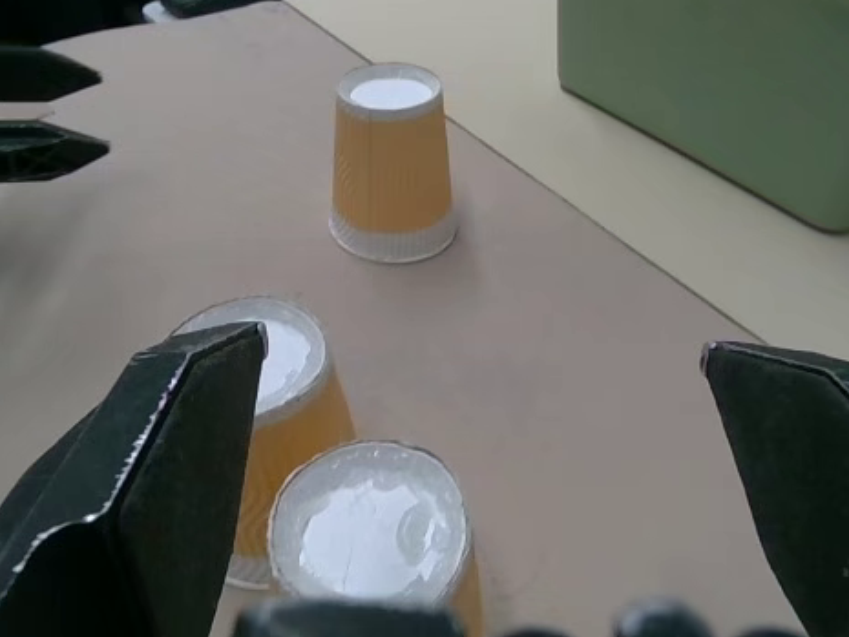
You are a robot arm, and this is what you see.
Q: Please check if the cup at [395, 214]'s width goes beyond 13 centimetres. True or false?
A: false
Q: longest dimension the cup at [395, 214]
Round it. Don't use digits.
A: ten centimetres
